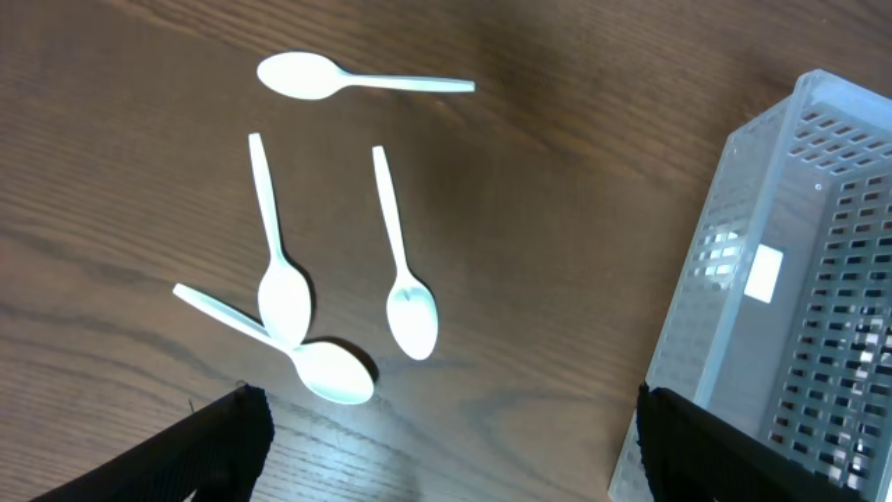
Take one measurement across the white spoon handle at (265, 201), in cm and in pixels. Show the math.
Real size ≈ 10.1 cm
Edge pixels: (254, 133), (276, 258)
Size in the image = √((276 - 254)² + (258 - 133)²) = 127 px
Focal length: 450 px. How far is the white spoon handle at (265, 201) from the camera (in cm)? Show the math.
Distance from the camera = focal length × real size / size in the image = 450 × 10.1 / 127 = 35.8 cm
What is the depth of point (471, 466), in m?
0.344
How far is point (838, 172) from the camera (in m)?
0.378
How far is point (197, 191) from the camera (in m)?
0.346
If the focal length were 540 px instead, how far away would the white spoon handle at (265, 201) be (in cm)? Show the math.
Distance from the camera = focal length × real size / size in the image = 540 × 10.1 / 127 = 42.9 cm
